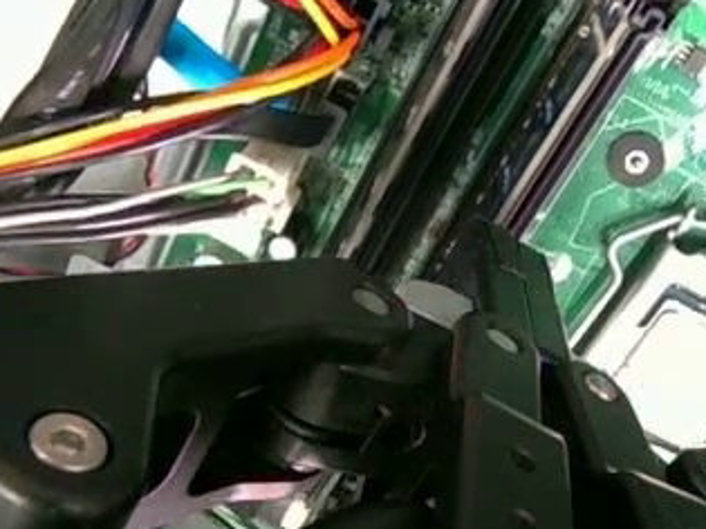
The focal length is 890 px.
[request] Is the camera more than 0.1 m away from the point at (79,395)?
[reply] Nope
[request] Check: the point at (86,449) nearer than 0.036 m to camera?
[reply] Nope
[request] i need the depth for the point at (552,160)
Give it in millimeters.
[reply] 183 mm
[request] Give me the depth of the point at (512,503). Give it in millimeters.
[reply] 85 mm
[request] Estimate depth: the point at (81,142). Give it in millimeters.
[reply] 146 mm
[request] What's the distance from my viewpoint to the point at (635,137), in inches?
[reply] 7.2 in
